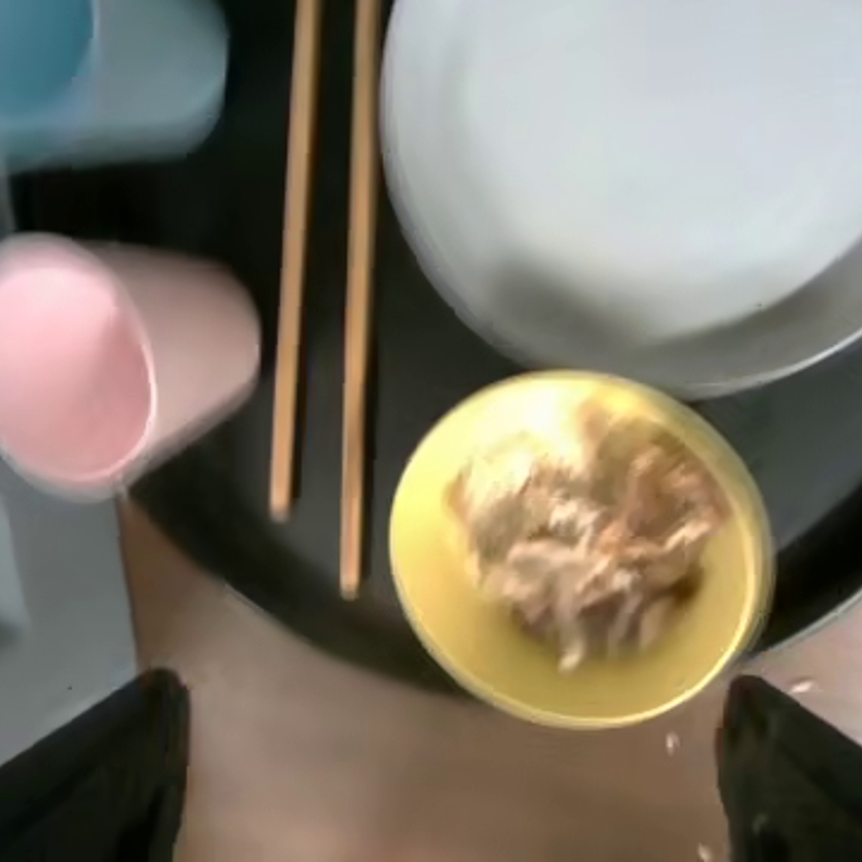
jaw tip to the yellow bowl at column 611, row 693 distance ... 17.1 centimetres
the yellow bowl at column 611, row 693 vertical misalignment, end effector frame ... 11.0 centimetres down
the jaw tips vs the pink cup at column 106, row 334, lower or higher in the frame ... lower
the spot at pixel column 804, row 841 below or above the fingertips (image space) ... below
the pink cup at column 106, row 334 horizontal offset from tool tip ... 11.5 centimetres left
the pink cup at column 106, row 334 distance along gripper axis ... 17.4 centimetres
